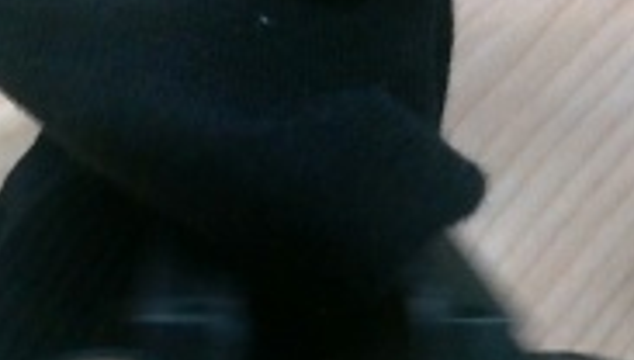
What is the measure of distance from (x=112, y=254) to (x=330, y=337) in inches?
1.21

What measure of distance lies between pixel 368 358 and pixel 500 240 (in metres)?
0.091

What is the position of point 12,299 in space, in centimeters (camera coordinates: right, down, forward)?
(-4.3, 1.7, 10.1)

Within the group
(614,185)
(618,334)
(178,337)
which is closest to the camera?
(178,337)

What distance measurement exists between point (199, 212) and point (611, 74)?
16.5 cm

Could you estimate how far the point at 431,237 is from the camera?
0.090m

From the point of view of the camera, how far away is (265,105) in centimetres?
9.3

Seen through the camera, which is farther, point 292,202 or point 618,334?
point 618,334

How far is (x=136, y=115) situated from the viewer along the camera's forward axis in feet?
0.286

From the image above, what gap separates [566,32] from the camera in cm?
23.0

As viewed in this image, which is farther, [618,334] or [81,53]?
[618,334]

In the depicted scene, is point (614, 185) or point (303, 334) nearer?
point (303, 334)

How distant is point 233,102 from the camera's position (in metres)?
0.092

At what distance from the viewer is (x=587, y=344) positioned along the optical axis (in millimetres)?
159

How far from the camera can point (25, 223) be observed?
101 mm

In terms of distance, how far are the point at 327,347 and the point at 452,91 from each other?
12.5cm

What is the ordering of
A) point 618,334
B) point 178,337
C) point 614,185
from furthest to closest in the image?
point 614,185, point 618,334, point 178,337

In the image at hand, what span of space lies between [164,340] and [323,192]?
0.024m

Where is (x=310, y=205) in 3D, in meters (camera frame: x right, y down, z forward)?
(-0.001, 0.003, 0.086)

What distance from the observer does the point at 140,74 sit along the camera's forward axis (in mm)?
90

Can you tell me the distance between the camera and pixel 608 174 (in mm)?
193

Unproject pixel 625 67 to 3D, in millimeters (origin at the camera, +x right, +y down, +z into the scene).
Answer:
(84, -31, 222)

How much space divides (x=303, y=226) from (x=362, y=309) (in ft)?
0.041
